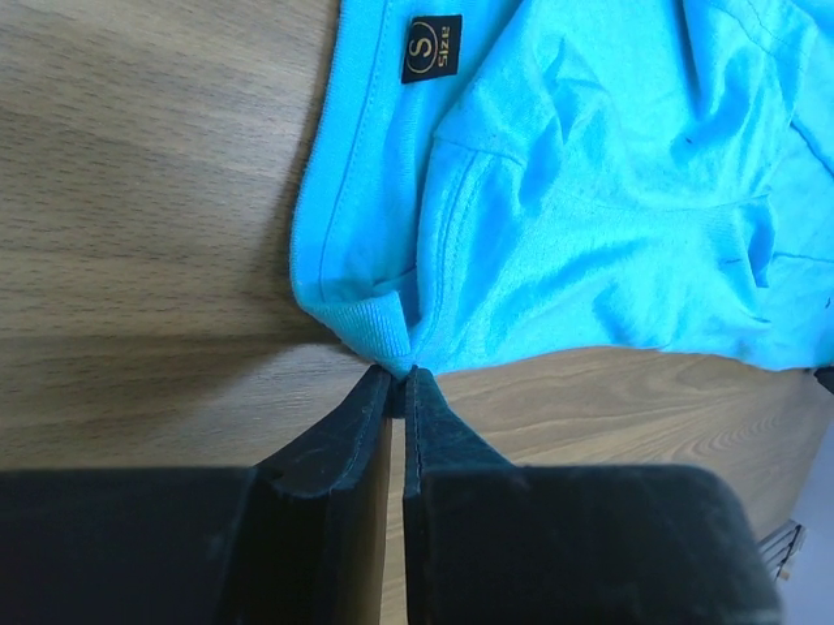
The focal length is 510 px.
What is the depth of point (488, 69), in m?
0.157
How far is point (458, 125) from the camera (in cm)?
15.6
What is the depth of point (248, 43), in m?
0.124
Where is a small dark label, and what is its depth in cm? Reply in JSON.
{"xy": [433, 46], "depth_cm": 14.3}
